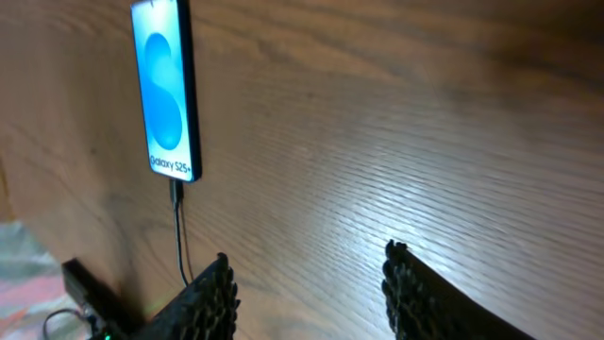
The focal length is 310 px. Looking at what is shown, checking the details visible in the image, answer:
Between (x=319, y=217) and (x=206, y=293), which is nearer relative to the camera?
(x=206, y=293)

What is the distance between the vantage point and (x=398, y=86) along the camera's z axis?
6.46 inches

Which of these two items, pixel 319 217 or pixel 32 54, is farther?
pixel 32 54

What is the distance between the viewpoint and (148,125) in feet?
0.970

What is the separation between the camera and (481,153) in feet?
0.488

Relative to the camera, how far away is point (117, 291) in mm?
460

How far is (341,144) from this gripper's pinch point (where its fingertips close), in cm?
11.2

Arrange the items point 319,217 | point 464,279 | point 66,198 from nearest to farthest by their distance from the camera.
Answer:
1. point 464,279
2. point 319,217
3. point 66,198

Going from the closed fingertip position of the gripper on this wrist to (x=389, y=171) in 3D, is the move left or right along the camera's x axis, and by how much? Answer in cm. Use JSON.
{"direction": "right", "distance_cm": 5.2}

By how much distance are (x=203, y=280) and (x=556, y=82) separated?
6.12 inches

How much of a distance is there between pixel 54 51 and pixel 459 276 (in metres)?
0.526

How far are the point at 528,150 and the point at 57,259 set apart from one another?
2.573ft

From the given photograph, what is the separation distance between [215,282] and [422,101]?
134mm

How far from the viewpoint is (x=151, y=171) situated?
0.328 metres

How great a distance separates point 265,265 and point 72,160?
381 millimetres

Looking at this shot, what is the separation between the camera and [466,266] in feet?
0.537

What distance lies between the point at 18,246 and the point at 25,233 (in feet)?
0.121

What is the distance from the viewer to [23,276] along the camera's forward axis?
82.5cm

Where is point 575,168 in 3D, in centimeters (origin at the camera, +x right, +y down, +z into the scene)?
(11.8, 0.0, 13.0)

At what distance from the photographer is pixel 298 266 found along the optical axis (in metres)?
0.234

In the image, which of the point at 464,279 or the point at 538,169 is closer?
the point at 538,169

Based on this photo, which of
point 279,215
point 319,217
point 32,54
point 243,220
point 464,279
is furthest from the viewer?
point 32,54

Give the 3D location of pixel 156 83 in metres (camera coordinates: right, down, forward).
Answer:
(-0.129, -0.076, 0.274)

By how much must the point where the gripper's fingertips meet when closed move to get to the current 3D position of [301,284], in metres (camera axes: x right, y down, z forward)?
(0.002, 0.055, 0.142)

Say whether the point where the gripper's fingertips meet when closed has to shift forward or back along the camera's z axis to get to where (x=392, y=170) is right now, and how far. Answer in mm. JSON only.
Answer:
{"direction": "forward", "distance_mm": 82}

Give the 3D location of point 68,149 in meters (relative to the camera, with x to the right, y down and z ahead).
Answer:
(-0.344, -0.028, 0.452)

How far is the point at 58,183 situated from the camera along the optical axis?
1.679 ft
